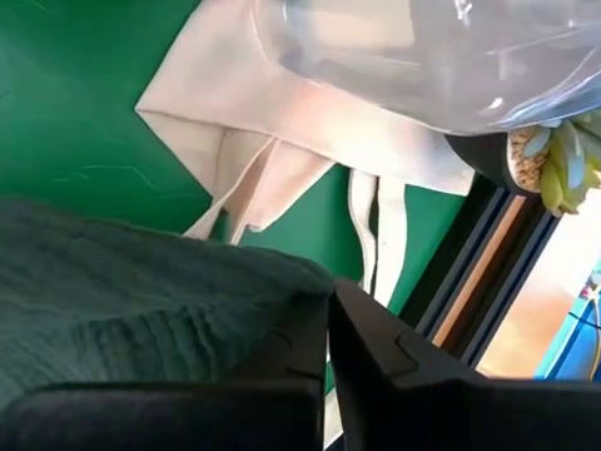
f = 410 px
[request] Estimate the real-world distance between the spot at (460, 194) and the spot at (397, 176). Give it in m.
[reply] 0.057
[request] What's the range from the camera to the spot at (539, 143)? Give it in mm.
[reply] 184
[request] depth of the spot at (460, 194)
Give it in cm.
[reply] 27.0
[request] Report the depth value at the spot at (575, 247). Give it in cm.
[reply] 33.9
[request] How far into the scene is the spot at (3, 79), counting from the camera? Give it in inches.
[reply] 6.5
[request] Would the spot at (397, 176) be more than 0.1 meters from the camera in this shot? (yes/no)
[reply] yes
